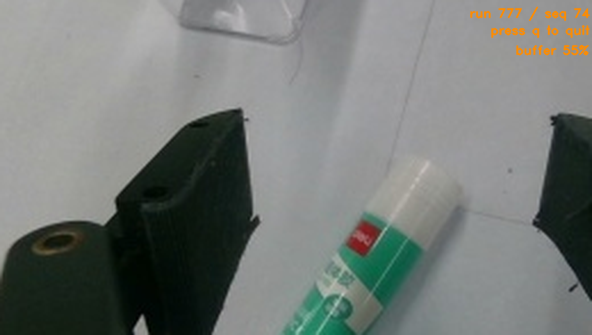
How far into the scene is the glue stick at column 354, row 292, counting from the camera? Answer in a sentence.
I'd say 15.3 cm.
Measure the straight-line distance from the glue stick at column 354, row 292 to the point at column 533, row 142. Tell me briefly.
Somewhere around 8.9 cm.
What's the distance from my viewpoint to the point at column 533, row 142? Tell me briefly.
17.5 cm, roughly.
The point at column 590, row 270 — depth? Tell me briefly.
Roughly 8.9 cm from the viewpoint.
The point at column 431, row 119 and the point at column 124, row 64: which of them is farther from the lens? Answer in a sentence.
The point at column 124, row 64 lies farther out.
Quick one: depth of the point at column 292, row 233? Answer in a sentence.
The camera is 19.0 cm from the point at column 292, row 233.
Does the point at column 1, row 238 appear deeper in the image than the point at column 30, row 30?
no
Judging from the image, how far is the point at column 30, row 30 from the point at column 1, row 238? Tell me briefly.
Roughly 10.3 cm in a straight line.
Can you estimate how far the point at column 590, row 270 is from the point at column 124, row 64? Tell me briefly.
Looks like 21.2 cm.
